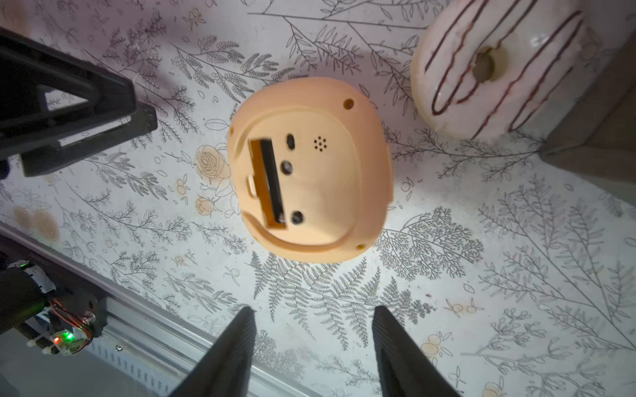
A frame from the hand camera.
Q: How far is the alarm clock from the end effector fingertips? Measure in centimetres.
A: about 7.1 centimetres
